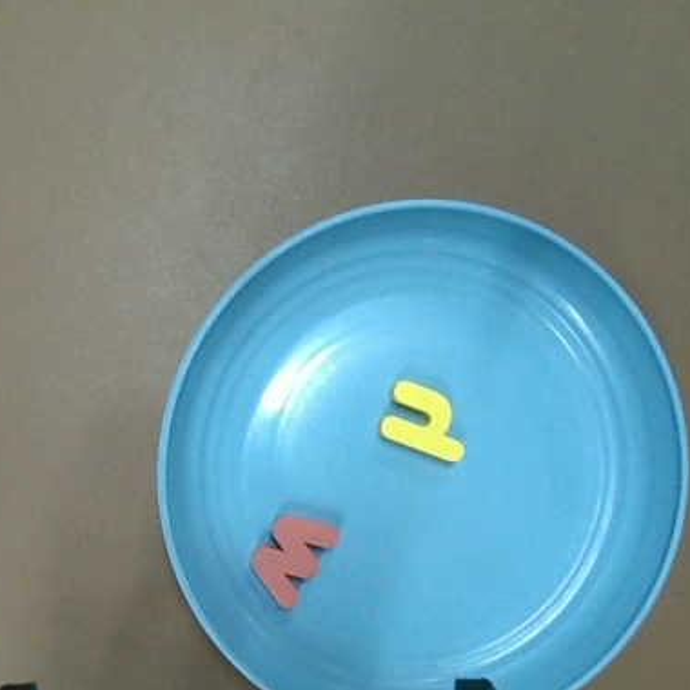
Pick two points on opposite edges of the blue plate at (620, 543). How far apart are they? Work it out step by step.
True size ≈ 19.6 cm
Edge pixels: (166, 539), (680, 401)
Size in the image = √((680 − 166)² + (539 − 401)²) = 532 px
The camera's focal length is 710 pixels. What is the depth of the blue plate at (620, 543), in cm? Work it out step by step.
Depth = focal length × true size / size in the image = 710 × 19.6 / 532 = 26.2 cm
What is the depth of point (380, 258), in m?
0.27
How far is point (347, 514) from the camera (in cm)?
27.3
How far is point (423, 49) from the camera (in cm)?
27.7
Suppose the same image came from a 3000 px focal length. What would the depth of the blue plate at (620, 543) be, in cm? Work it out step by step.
Depth = focal length × true size / size in the image = 3000 × 19.6 / 532 = 110.5 cm
